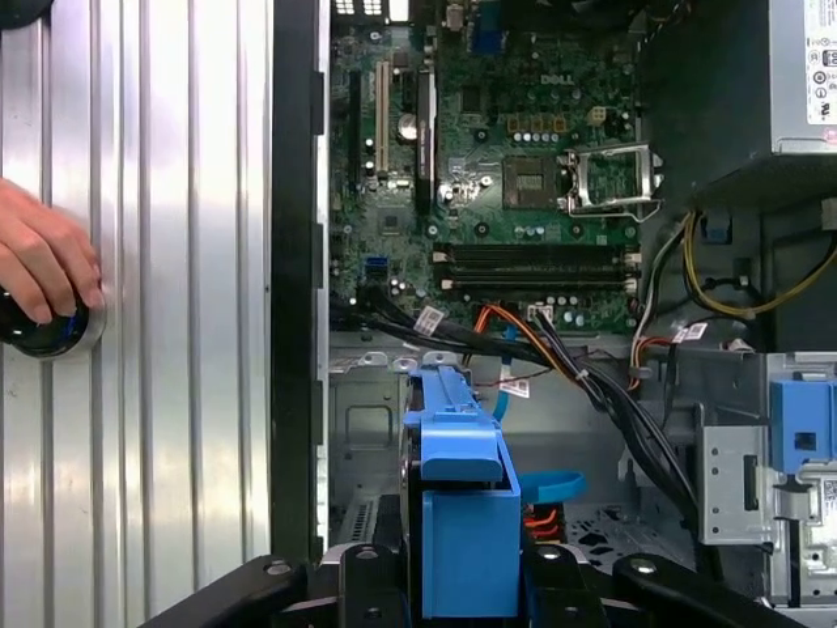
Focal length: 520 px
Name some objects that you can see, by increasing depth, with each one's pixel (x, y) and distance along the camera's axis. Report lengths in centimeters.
grey power supply: [740, 96], 30.0 cm
black cable bundle: [645, 440], 31.6 cm
black cable bundle: [377, 312], 37.0 cm
green motherboard: [449, 140], 41.7 cm

